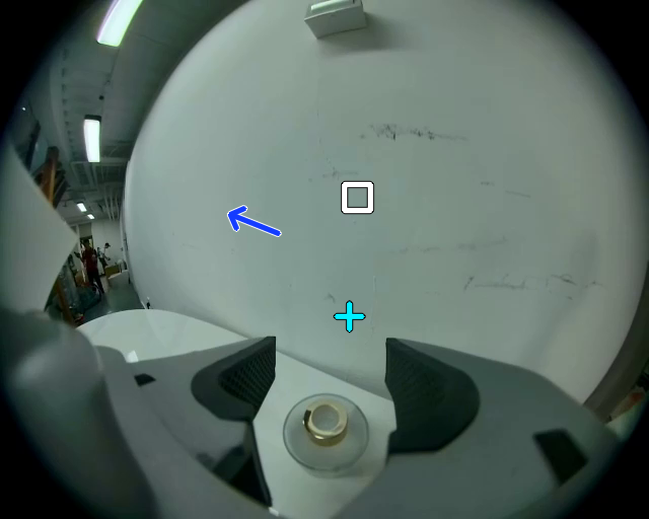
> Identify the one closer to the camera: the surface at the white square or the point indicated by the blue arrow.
the surface at the white square
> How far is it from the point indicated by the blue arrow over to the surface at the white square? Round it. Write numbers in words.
twenty-one centimetres
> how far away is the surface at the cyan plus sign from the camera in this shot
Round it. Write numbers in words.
nineteen centimetres
